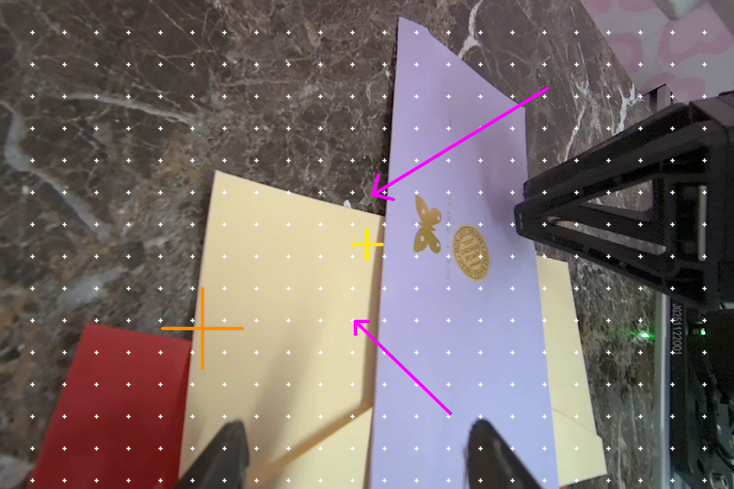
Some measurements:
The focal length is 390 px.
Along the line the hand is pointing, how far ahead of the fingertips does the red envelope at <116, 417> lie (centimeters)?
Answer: approx. 0.8 cm
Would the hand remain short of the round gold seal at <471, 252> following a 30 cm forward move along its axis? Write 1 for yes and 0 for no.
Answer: 0
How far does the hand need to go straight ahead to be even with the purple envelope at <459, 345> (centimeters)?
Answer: approx. 7.0 cm
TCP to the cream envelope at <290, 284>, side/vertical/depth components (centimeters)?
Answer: left by 2.4 cm, then up by 0.7 cm, then forward by 5.2 cm
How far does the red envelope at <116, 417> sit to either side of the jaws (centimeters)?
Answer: left by 6.4 cm
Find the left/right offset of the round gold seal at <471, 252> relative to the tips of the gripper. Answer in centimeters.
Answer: right by 5.7 cm
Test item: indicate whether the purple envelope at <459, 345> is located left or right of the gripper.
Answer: right
